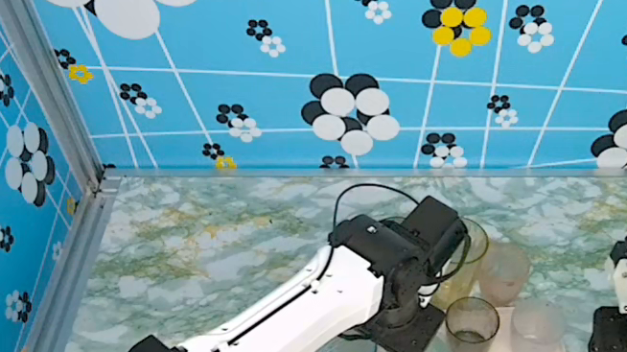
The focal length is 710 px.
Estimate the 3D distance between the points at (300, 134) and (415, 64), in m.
0.238
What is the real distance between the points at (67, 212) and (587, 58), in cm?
90.1
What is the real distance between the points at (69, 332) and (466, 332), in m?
0.586
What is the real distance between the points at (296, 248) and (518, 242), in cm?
35.6
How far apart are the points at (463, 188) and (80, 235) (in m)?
0.660
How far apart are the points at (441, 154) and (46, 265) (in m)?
0.683
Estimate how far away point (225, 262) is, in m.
1.118
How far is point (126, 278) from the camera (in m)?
1.091
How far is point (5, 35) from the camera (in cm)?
100.8
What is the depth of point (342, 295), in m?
0.579
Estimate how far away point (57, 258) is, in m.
1.171
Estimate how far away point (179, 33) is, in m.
1.065
